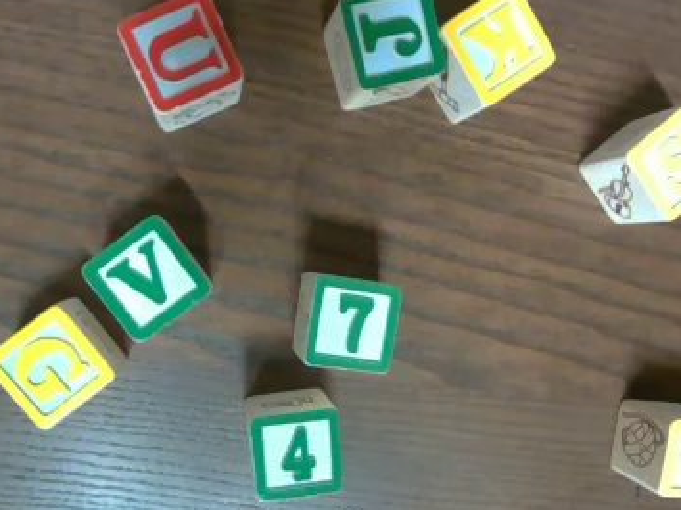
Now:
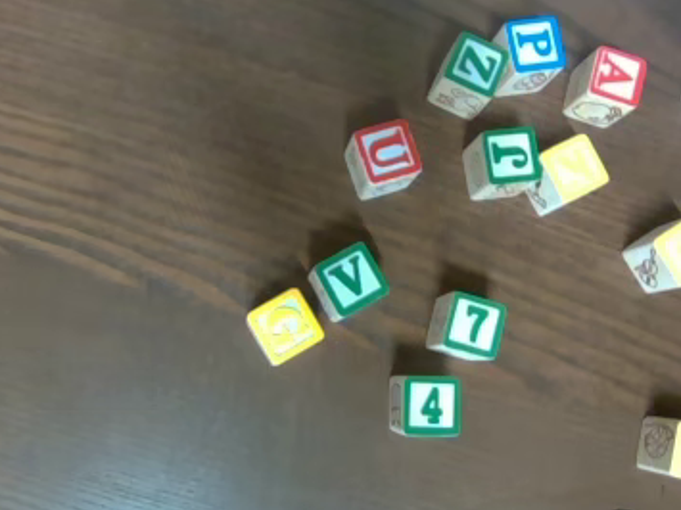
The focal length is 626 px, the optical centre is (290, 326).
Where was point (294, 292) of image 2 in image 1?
[57, 311]
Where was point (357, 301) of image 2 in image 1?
[162, 314]
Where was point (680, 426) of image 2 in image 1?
[673, 426]
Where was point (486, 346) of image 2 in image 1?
[373, 354]
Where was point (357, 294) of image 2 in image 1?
[160, 302]
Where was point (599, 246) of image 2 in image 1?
[545, 160]
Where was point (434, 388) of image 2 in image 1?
[299, 428]
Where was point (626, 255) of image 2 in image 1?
[585, 172]
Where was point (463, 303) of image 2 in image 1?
[332, 294]
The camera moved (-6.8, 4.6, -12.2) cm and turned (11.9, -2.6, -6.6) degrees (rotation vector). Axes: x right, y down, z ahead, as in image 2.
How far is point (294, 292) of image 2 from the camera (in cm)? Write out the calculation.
In image 1: (57, 311)
Lens distortion: small
With the camera's turn undone = (57, 311) rotated by (-11.9, 2.6, 6.6) degrees = (82, 416)
Shift in x = 82 - 294 = -212 px
Pixels from centre = 82 - 290 = -208 px
Depth = (focal length * move right - pixels from centre * move ahead) / shift = (626 * (-6.8) - (-208) * (-12.2)) / (-212) = (-4256.8 - 2537.6) / (-212) = -6794.4 / (-212) = 32.0 cm
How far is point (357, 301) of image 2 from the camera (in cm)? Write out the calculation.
In image 1: (162, 314)
Lens distortion: small
With the camera's turn undone = (162, 314) rotated by (-11.9, 2.6, 6.6) degrees = (184, 431)
Shift in x = 184 - 357 = -173 px
Pixels from centre = 184 - 290 = -106 px
Depth = (focal length * move right - pixels from centre * move ahead) / shift = (626 * (-6.8) - (-106) * (-12.2)) / (-173) = (-4256.8 - 1293.2) / (-173) = -5550 / (-173) = 32.1 cm
